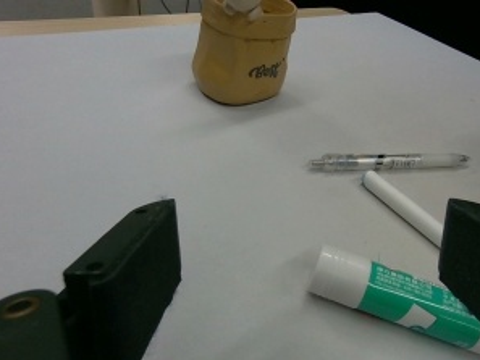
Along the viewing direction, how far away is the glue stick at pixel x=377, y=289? 167 mm.
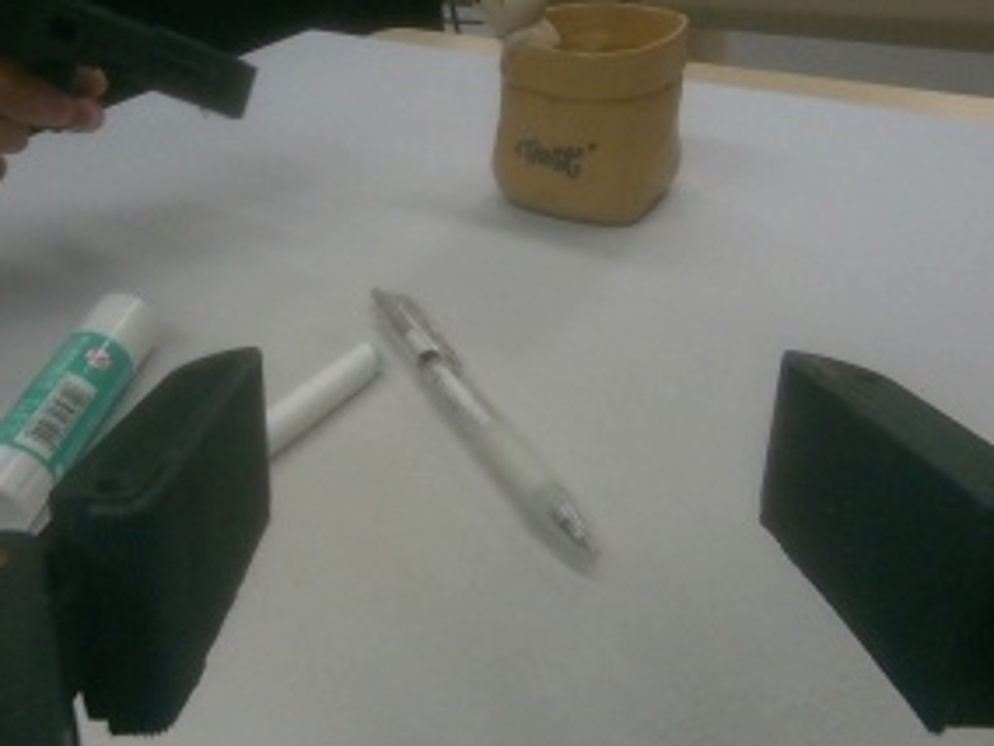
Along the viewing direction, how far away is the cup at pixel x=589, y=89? 298 mm.
